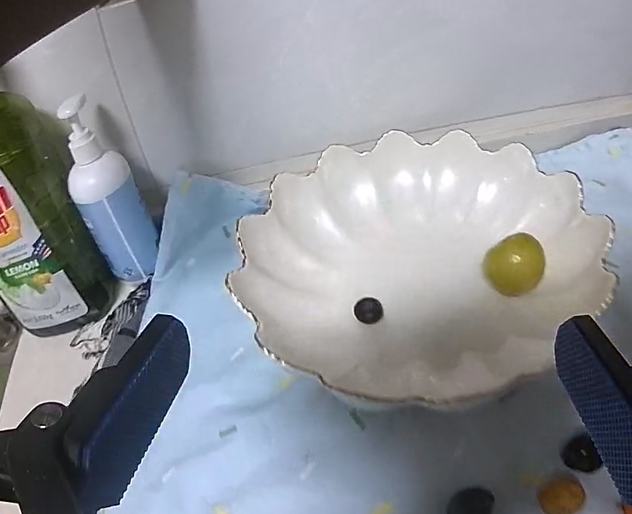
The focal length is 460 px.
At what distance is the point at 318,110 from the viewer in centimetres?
41.5

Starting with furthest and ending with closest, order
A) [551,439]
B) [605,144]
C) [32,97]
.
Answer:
1. [605,144]
2. [32,97]
3. [551,439]

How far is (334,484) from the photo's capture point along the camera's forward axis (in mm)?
269

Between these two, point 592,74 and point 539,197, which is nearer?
point 539,197

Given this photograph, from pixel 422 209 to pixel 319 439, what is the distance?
232 millimetres

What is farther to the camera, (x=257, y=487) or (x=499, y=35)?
(x=499, y=35)

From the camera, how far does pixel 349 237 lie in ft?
1.371

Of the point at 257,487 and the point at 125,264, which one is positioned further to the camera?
the point at 125,264

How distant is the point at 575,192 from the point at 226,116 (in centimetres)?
31.3

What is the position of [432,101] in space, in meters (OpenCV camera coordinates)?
(0.113, -0.151, 0.424)

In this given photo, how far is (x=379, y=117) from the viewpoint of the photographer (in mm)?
428

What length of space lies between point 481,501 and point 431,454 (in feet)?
0.168

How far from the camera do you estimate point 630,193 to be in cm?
39.1

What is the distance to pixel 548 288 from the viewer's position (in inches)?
12.84

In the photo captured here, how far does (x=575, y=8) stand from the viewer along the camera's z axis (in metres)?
0.366

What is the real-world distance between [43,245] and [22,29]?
238 mm

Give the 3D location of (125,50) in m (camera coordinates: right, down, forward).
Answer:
(-0.169, -0.170, 0.346)

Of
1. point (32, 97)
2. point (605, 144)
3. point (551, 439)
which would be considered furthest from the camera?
point (605, 144)

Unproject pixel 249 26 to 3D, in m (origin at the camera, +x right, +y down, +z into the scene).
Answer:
(-0.060, -0.190, 0.351)

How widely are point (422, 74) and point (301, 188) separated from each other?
0.156 metres

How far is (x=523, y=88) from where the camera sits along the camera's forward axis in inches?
16.77

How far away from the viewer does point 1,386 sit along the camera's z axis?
388 mm

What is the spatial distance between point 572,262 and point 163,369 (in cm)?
31.1
